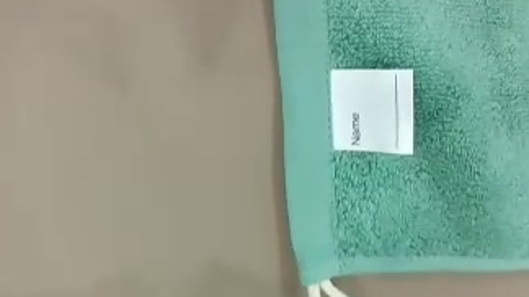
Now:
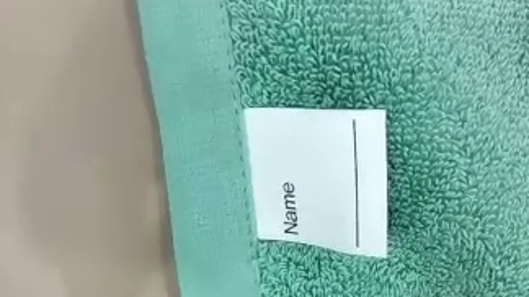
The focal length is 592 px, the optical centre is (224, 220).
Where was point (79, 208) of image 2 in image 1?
[228, 128]
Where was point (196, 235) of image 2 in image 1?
[300, 145]
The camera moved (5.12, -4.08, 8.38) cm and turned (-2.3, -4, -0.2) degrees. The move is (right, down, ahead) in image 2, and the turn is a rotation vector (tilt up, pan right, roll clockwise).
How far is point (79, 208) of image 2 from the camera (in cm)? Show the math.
In image 1: (228, 128)
Lens distortion: small
Without the rotation = (228, 128) rotated by (2.3, 4, 0.2) degrees = (270, 103)
Disparity in x = 270 − 79 = 191 px
Pixels from centre = 270 − 224 = 46 px
Depth = (focal length × move right − pixels from centre × move ahead) ÷ disparity = (592 × 5.12 − 46 × 8.38) ÷ 191 = (3031.04 − 385.48) ÷ 191 = 2645.56 ÷ 191 = 13.9 cm
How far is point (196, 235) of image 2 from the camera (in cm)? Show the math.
In image 1: (300, 145)
Lens distortion: small
Without the rotation = (300, 145) rotated by (2.3, 4, 0.2) degrees = (343, 120)
Disparity in x = 343 − 196 = 147 px
Pixels from centre = 343 − 224 = 119 px
Depth = (focal length × move right − pixels from centre × move ahead) ÷ disparity = (592 × 5.12 − 119 × 8.38) ÷ 147 = (3031.04 − 997.22) ÷ 147 = 2033.82 ÷ 147 = 13.8 cm
